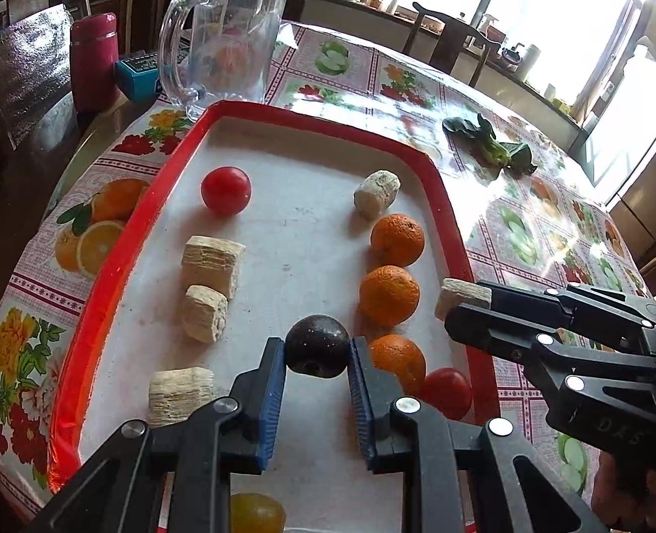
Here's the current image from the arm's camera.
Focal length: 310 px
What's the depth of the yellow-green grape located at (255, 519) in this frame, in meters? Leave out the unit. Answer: 0.086
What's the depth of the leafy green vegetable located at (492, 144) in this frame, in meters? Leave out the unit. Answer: 0.376
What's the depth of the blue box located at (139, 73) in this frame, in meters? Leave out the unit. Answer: 0.237
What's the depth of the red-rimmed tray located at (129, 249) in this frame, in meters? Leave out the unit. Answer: 0.138
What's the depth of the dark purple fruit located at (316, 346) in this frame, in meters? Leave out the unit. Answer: 0.115
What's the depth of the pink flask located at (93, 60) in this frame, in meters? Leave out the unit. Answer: 0.226
